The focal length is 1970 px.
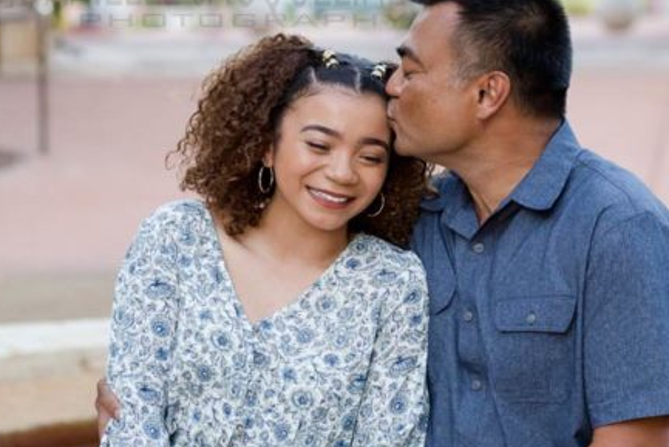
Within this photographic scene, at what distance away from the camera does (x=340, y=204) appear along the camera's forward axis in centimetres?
338

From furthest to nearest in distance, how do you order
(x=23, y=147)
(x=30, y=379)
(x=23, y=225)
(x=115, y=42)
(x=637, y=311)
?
(x=115, y=42)
(x=23, y=147)
(x=23, y=225)
(x=30, y=379)
(x=637, y=311)

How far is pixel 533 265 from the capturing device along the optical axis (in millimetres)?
3290

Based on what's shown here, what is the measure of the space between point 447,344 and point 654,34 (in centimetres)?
2512

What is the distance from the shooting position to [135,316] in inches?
132

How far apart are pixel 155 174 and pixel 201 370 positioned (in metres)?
10.4

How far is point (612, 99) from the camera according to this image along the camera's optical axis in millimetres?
16393

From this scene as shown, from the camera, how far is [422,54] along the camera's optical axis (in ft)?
10.9

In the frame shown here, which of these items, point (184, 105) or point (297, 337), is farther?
point (184, 105)

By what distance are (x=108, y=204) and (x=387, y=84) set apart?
9527 millimetres

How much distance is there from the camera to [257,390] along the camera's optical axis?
3.33 meters

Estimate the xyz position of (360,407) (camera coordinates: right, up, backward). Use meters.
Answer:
(0.05, -0.32, -3.39)

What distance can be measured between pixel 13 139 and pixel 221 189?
11.9 metres

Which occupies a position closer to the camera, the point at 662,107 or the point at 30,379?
the point at 30,379

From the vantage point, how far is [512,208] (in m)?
3.35

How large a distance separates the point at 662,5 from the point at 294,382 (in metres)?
39.2

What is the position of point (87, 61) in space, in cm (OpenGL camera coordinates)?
(-259, 170, -2077)

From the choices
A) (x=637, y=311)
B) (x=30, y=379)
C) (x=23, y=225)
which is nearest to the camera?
(x=637, y=311)

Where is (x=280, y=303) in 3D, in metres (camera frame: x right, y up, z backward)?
(-0.09, -0.14, -3.41)

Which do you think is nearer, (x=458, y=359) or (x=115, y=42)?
(x=458, y=359)

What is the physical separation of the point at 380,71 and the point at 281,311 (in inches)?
17.8

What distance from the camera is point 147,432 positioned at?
130 inches

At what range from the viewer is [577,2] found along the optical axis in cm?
3921
